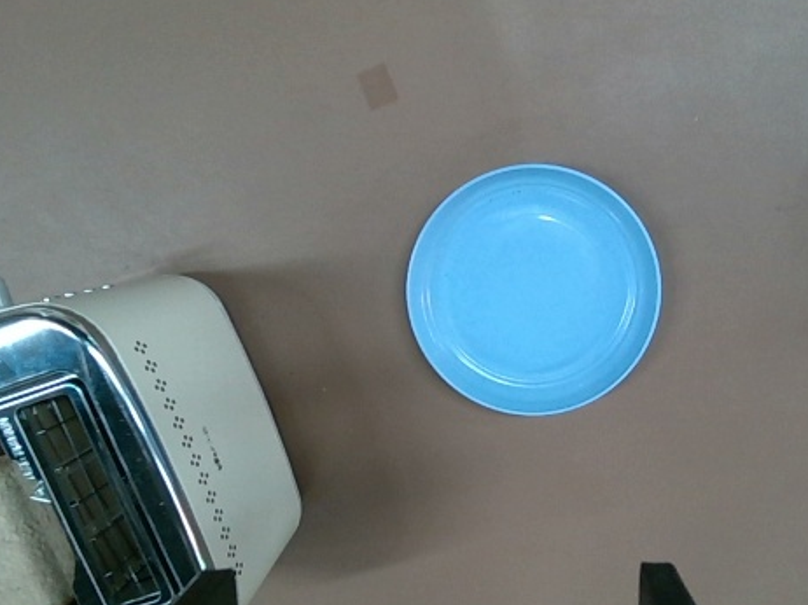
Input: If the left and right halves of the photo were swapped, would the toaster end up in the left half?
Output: no
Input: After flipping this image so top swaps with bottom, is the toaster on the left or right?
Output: left
